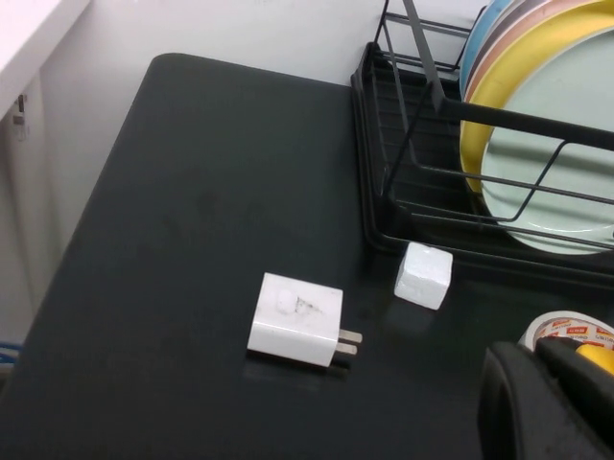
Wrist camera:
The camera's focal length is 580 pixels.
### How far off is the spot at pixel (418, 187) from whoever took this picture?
approximately 0.530 m

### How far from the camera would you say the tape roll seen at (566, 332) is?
approximately 0.424 m

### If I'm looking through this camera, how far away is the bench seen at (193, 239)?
approximately 0.441 m

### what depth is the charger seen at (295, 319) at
approximately 0.361 m

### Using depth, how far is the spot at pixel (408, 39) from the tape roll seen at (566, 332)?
approximately 0.416 m

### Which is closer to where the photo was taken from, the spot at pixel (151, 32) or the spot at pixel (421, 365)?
the spot at pixel (421, 365)

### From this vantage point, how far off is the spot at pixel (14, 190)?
approximately 0.746 m

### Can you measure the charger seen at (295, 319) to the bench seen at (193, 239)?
approximately 0.123 m

